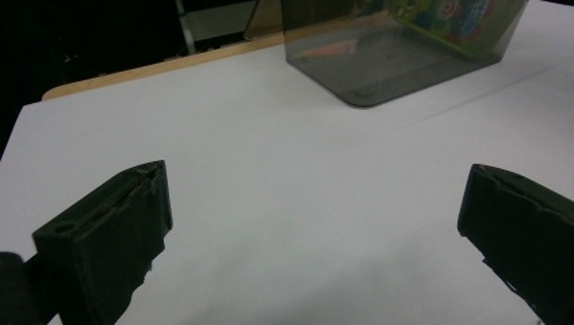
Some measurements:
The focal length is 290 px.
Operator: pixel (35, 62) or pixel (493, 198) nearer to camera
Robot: Pretty sure it's pixel (493, 198).
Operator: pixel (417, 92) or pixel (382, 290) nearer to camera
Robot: Pretty sure it's pixel (382, 290).
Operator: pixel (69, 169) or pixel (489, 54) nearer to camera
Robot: Pretty sure it's pixel (69, 169).
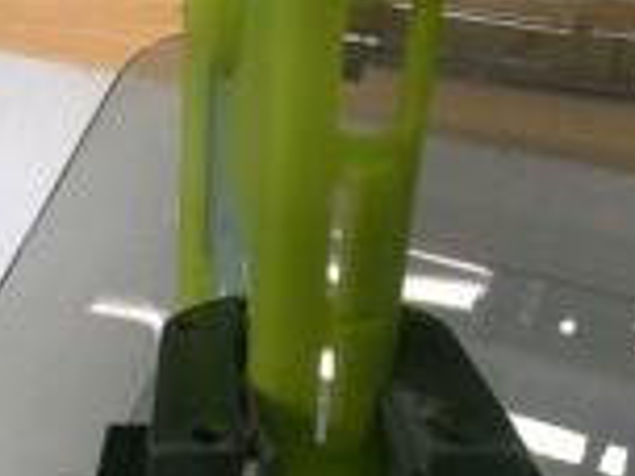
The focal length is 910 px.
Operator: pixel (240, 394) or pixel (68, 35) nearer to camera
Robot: Pretty sure it's pixel (240, 394).
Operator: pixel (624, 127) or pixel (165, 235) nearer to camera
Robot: Pretty sure it's pixel (624, 127).
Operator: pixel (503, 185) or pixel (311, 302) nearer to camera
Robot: Pretty sure it's pixel (311, 302).
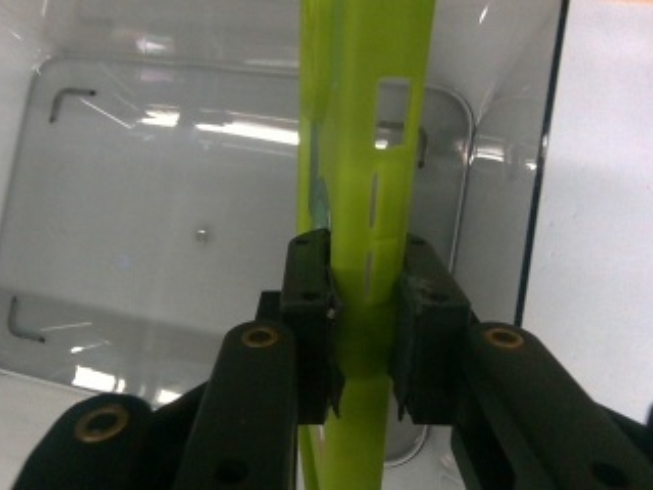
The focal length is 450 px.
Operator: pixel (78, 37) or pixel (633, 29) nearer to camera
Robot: Pretty sure it's pixel (633, 29).
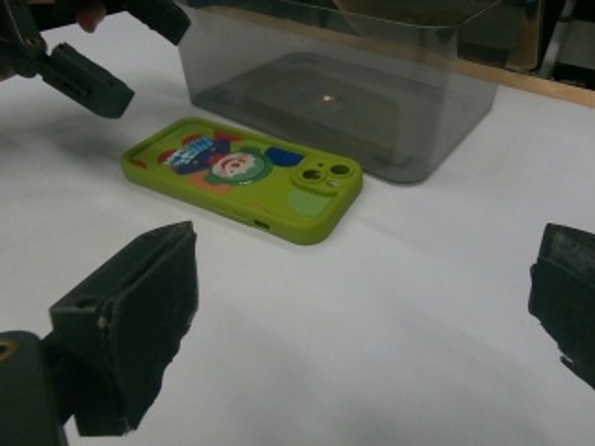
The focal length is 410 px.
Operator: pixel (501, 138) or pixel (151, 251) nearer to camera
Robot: Pretty sure it's pixel (151, 251).
